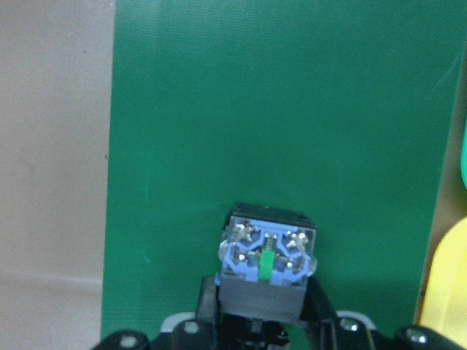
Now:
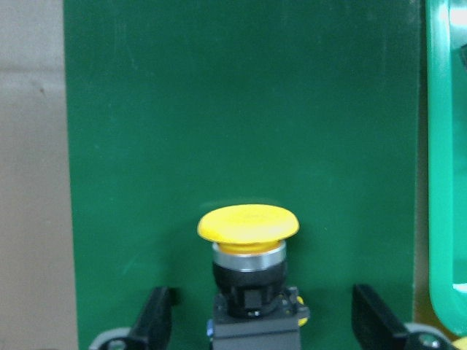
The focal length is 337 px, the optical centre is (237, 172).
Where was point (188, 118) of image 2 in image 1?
out of view
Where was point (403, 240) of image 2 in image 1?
[450, 57]
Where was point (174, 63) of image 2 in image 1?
out of view
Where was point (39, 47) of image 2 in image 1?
out of view
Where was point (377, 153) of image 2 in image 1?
out of view
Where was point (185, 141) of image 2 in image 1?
out of view
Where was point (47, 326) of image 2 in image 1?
[74, 159]
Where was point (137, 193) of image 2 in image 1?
out of view
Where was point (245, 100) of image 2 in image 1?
out of view
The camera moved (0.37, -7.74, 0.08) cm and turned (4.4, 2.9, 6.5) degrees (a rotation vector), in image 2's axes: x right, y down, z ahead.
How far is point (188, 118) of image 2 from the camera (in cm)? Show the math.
Match in image 1: out of view, so can't triangulate
Estimated depth ~ 14.0 cm
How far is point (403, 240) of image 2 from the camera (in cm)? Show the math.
Match in image 1: (450, 57)
Lens distortion: small
Corrected for the turn = (450, 57) rotated by (-4.4, -2.9, -6.5) degrees = (410, 67)
Shift in y = 67 - 240 = -173 px
Pixels from centre = 67 - 172 = -105 px
Depth = (focal length * move down - pixels from centre * move ahead) / shift = (337 * (-7.74) - (-105) * 0.08) / (-173) = (-2608.38 - (-8.4)) / (-173) = -2599.98 / (-173) = 15.0 cm
